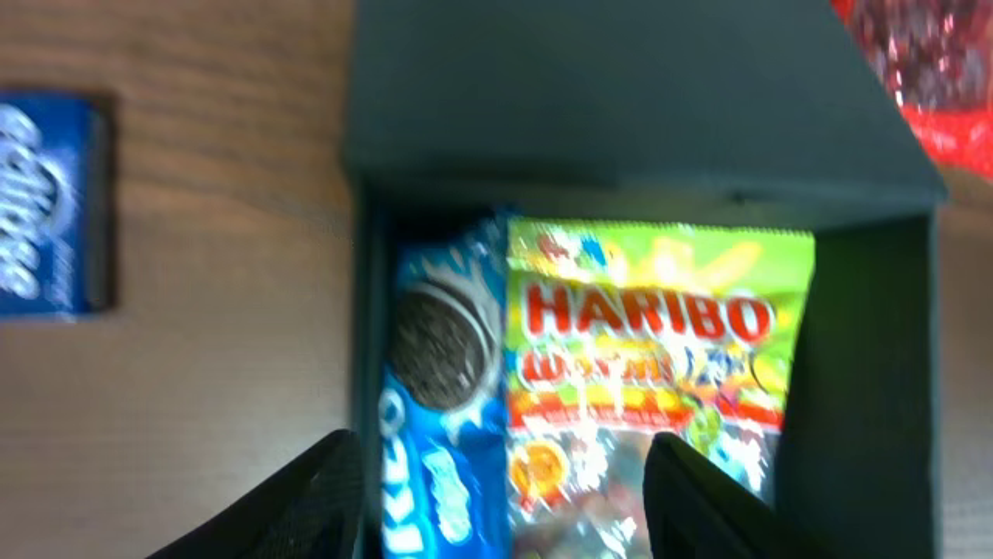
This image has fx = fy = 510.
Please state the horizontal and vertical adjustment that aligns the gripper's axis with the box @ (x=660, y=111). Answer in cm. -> 5.1 cm to the right, 5.0 cm up.
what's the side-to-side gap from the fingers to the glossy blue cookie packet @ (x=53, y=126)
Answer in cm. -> 15.0 cm to the left.
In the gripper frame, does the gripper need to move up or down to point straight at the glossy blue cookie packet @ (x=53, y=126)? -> Up.
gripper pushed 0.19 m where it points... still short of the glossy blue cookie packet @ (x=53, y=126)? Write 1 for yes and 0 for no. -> 0
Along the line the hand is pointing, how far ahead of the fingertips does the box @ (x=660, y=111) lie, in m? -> Approximately 0.094 m.
